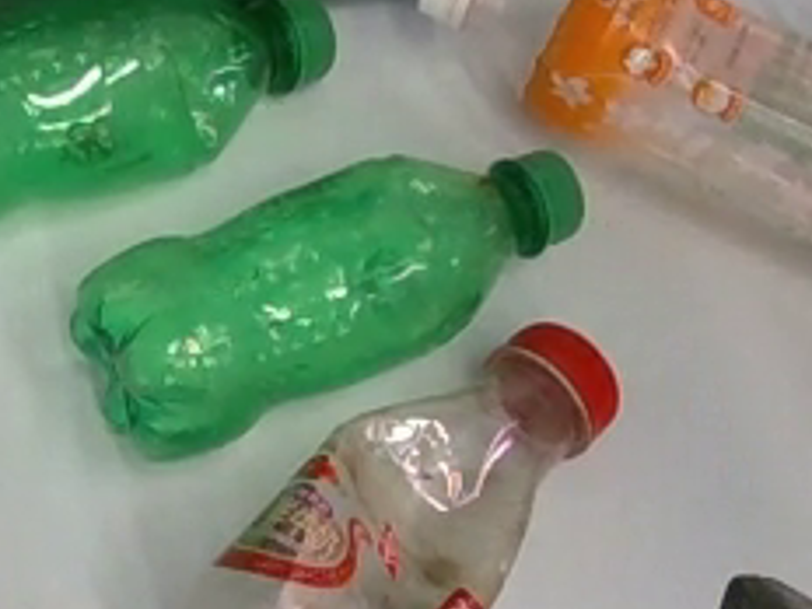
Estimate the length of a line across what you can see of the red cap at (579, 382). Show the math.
Real size ≈ 3.8 cm
Endpoints: (524, 329), (615, 416)
Size in the image = √((615 - 524)² + (416 - 329)²) = 126 px
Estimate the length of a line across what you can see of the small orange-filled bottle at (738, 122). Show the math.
Real size ≈ 5.6 cm
Endpoints: (704, 196), (781, 32)
Size in the image = √((781 - 704)² + (196 - 32)²) = 181 px
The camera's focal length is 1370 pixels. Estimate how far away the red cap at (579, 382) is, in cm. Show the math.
Distance = focal length · real size / size in the image = 1370 · 3.8 / 126 = 41.3 cm
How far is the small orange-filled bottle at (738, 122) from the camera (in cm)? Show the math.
Distance = focal length · real size / size in the image = 1370 · 5.6 / 181 = 42.4 cm
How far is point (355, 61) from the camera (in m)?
0.476
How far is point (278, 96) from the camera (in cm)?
46.2
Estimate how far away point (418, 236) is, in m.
0.400
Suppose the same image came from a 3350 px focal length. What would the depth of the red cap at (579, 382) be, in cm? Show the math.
Distance = focal length · real size / size in the image = 3350 · 3.8 / 126 = 101.0 cm
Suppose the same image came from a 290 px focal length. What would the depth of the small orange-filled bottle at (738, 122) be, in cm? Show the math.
Distance = focal length · real size / size in the image = 290 · 5.6 / 181 = 9.0 cm
